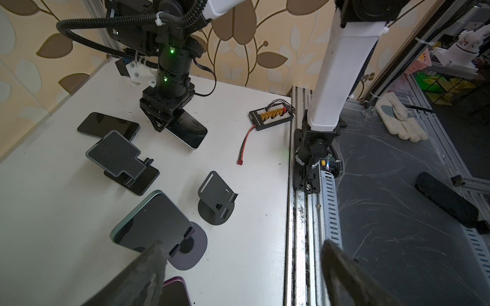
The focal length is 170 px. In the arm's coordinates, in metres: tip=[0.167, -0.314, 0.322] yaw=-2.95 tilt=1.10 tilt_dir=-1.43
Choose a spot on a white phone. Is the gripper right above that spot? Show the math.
White phone: pixel (188, 129)
Going straight down, the gripper lands at: (229, 273)
Offset right in the picture ≈ -0.119 m
Offset up in the picture ≈ 0.279 m
Picture right, in the arm's axes = (cos(yaw), sin(yaw)) = (cos(-2.95), sin(-2.95)) = (-0.982, -0.190)
Picture up, in the arm's axes = (-sin(yaw), cos(yaw)) = (0.190, -0.982)
Move = offset right × picture right + offset up × picture up = -0.119 × (-0.982, -0.190) + 0.279 × (0.190, -0.982) = (0.170, -0.251) m
Goal = tip + move = (0.167, -0.314) + (0.170, -0.251) = (0.337, -0.565) m
Length of the move = √(0.170² + (-0.251)²) = 0.303 m
Lined up (within 0.02 m)? 0.303 ≥ 0.02, so no
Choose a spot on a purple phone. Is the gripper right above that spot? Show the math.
Purple phone: pixel (174, 291)
Going straight down, the gripper lands at: (229, 273)
Offset right in the picture ≈ -0.073 m
Offset up in the picture ≈ -0.023 m
Picture right, in the arm's axes = (cos(yaw), sin(yaw)) = (cos(-2.95), sin(-2.95)) = (-0.982, -0.190)
Picture up, in the arm's axes = (-sin(yaw), cos(yaw)) = (0.190, -0.982)
Move = offset right × picture right + offset up × picture up = -0.073 × (-0.982, -0.190) + (-0.023) × (0.190, -0.982) = (0.067, 0.036) m
Goal = tip + move = (0.167, -0.314) + (0.067, 0.036) = (0.234, -0.278) m
Length of the move = √(0.067² + 0.036²) = 0.076 m
Lined up (within 0.02 m)? 0.076 ≥ 0.02, so no
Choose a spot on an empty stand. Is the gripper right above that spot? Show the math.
Empty stand: pixel (215, 199)
Going straight down, the gripper lands at: (229, 273)
Offset right in the picture ≈ -0.036 m
Offset up in the picture ≈ 0.115 m
Picture right, in the arm's axes = (cos(yaw), sin(yaw)) = (cos(-2.95), sin(-2.95)) = (-0.982, -0.190)
Picture up, in the arm's axes = (-sin(yaw), cos(yaw)) = (0.190, -0.982)
Move = offset right × picture right + offset up × picture up = -0.036 × (-0.982, -0.190) + 0.115 × (0.190, -0.982) = (0.057, -0.106) m
Goal = tip + move = (0.167, -0.314) + (0.057, -0.106) = (0.224, -0.420) m
Length of the move = √(0.057² + (-0.106)²) = 0.120 m
Lined up (within 0.02 m)? 0.120 ≥ 0.02, so no
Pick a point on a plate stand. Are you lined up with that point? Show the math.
Plate stand: pixel (119, 159)
Going straight down, the gripper lands at: (229, 273)
Offset right in the picture ≈ -0.233 m
Offset up in the picture ≈ 0.178 m
Picture right, in the arm's axes = (cos(yaw), sin(yaw)) = (cos(-2.95), sin(-2.95)) = (-0.982, -0.190)
Picture up, in the arm's axes = (-sin(yaw), cos(yaw)) = (0.190, -0.982)
Move = offset right × picture right + offset up × picture up = -0.233 × (-0.982, -0.190) + 0.178 × (0.190, -0.982) = (0.263, -0.131) m
Goal = tip + move = (0.167, -0.314) + (0.263, -0.131) = (0.430, -0.445) m
Length of the move = √(0.263² + (-0.131)²) = 0.294 m
Lined up (within 0.02 m)? 0.294 ≥ 0.02, so no
